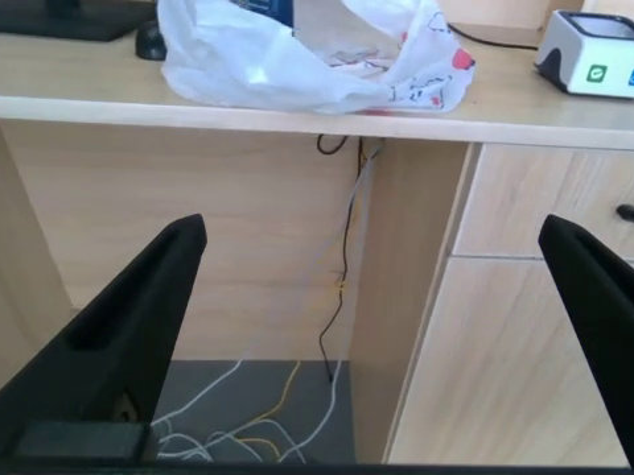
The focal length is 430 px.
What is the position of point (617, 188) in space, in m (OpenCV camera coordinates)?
(0.301, -0.050, 0.415)

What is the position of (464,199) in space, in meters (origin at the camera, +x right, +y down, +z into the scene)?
(0.148, -0.038, 0.430)

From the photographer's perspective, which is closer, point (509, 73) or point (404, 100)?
point (404, 100)

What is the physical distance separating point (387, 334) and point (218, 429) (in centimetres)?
63.5

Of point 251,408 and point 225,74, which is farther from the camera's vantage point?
point 251,408

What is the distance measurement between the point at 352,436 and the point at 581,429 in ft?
1.946

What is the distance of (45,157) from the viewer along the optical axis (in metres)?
0.913

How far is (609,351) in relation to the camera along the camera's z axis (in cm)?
9.4

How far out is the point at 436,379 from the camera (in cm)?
59.4

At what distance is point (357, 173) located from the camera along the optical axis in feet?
2.998

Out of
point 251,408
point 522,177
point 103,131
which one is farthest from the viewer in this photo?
point 251,408

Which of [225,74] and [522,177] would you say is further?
[522,177]

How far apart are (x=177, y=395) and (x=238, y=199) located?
597 millimetres

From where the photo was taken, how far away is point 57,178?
943mm

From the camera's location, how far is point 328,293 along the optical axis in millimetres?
1127

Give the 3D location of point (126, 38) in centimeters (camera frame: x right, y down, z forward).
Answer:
(-23.9, -24.9, 55.5)

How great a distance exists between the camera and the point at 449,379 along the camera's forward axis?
0.595 meters

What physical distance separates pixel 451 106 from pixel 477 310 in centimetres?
25.6

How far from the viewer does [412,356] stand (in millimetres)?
588

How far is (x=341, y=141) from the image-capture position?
0.882m

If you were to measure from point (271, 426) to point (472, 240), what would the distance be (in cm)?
89.0

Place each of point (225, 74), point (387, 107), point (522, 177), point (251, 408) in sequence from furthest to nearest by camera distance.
point (251, 408) > point (522, 177) > point (387, 107) > point (225, 74)

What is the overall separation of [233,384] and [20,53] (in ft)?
3.129
